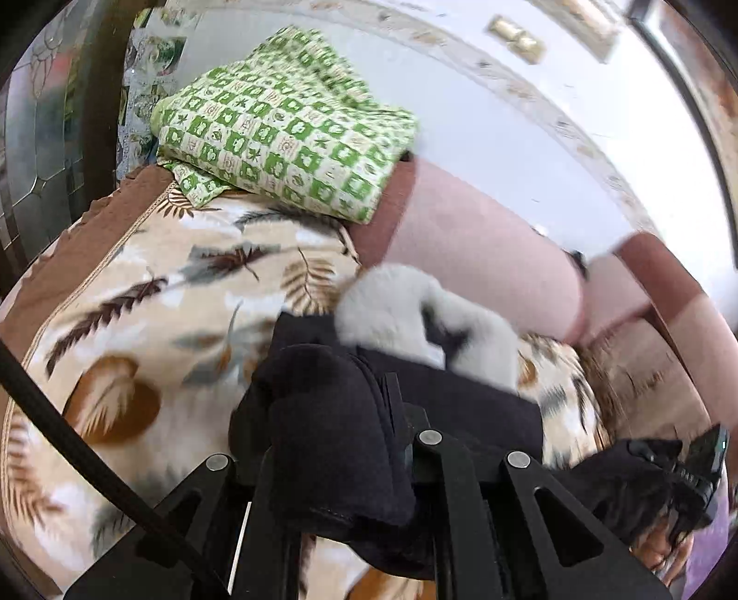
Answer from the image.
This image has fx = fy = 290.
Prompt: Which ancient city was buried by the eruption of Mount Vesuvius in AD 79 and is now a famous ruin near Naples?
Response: Pompeii

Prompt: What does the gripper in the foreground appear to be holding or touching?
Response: It appears to be gripping a piece of black fabric.

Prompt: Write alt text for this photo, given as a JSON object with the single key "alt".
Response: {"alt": "A gripper handling dark fabric over a leaf-patterned cover, with a fluffy pale item and a green-and-white checked cloth behind it"}

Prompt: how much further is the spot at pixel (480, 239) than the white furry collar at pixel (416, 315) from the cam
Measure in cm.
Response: about 17.9 centimeters

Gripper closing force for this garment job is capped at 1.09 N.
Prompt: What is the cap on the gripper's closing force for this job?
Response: The closing force is capped at 1.09 N.

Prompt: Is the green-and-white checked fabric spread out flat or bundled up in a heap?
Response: It is bundled up in a heap.

